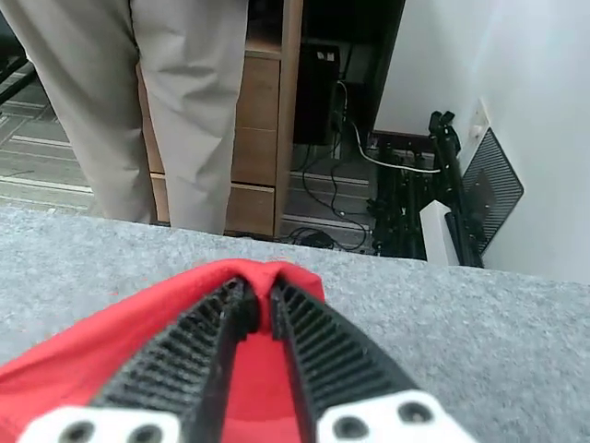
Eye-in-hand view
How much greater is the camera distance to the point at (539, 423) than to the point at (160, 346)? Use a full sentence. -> Measured from the camera, the point at (539, 423) sits behind the point at (160, 346) by 189 mm.
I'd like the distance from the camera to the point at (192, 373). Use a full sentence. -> Along the camera's viewing axis, the point at (192, 373) is 89 mm out.
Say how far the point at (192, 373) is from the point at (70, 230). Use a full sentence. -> The distance from the point at (192, 373) to the point at (70, 230) is 359 mm.
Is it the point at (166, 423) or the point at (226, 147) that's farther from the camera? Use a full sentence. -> Of the point at (166, 423) and the point at (226, 147), the more distant from the viewpoint is the point at (226, 147).
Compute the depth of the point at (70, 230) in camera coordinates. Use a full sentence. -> Along the camera's viewing axis, the point at (70, 230) is 395 mm out.
